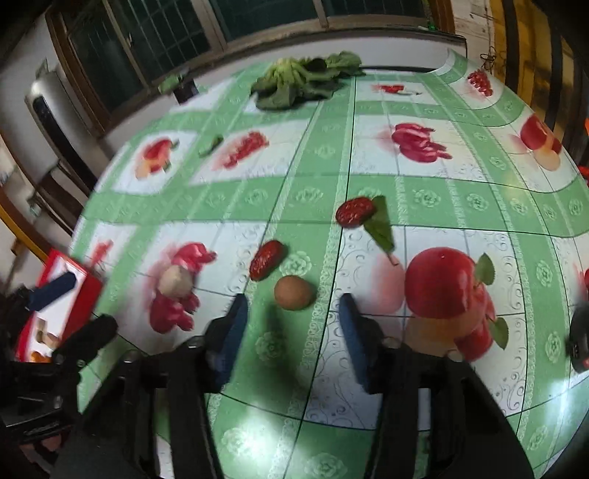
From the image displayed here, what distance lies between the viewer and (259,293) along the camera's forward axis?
15.0cm

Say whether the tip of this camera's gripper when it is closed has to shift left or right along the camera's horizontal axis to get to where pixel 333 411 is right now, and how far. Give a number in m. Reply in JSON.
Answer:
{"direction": "right", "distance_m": 0.021}

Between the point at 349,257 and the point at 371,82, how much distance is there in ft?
1.317

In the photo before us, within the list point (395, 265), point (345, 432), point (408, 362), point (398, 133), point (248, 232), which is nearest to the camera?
point (408, 362)

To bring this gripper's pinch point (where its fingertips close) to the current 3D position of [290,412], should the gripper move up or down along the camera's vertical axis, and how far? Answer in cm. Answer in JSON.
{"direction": "down", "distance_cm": 5.7}

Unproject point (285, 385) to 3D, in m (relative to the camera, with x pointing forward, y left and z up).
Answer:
(0.110, 0.004, -0.080)

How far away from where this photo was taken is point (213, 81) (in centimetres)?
102.1

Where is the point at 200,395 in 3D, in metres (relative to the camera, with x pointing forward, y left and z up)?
(0.054, 0.028, -0.047)

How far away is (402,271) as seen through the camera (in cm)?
13.2

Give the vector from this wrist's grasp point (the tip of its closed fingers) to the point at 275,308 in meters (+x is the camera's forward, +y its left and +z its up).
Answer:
(0.012, 0.012, -0.005)

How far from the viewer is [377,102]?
281mm

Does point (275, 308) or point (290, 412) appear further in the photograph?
point (275, 308)

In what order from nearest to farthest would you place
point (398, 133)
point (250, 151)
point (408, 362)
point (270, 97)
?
point (408, 362) → point (398, 133) → point (250, 151) → point (270, 97)

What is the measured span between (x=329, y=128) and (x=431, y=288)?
0.221m

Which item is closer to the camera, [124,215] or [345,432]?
[345,432]

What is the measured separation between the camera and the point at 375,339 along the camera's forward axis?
78 mm

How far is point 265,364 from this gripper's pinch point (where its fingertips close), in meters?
0.040

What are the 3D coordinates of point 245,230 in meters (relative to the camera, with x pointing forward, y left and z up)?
(0.187, 0.039, 0.011)

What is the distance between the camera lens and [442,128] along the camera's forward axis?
21.0 centimetres

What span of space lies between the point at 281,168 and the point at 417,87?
1.116 feet

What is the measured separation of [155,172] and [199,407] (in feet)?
1.206

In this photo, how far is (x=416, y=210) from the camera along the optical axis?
155 millimetres

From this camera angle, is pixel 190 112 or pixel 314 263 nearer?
pixel 314 263

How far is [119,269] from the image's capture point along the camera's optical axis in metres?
0.212

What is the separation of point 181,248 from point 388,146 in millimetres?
233

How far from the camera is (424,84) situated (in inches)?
12.18

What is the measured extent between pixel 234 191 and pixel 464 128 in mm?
301
